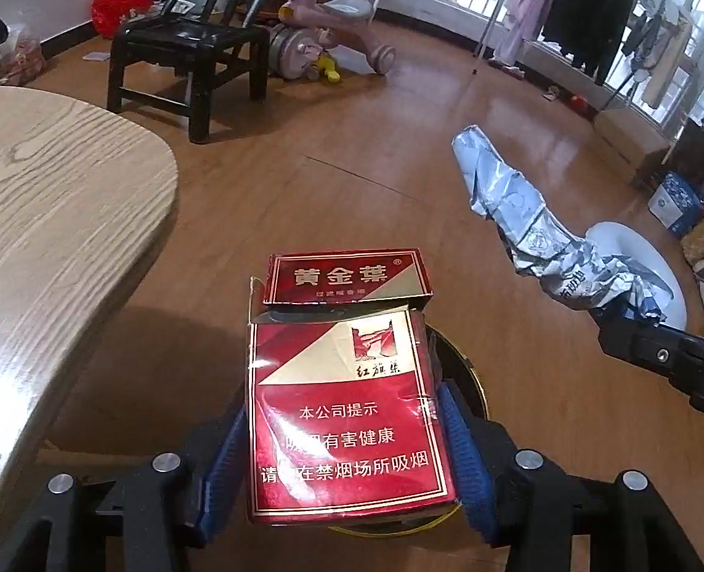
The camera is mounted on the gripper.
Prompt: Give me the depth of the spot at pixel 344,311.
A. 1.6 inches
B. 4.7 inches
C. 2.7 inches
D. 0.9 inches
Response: B. 4.7 inches

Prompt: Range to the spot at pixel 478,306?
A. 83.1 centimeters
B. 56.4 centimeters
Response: A. 83.1 centimeters

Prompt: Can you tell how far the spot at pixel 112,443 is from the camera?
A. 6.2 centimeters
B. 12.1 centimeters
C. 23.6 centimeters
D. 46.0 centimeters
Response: D. 46.0 centimeters

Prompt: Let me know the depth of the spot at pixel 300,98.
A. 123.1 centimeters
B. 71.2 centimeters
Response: A. 123.1 centimeters

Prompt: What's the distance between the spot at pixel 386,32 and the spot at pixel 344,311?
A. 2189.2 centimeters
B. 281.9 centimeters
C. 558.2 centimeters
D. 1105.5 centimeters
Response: B. 281.9 centimeters

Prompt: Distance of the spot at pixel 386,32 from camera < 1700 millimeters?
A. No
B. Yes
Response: A. No

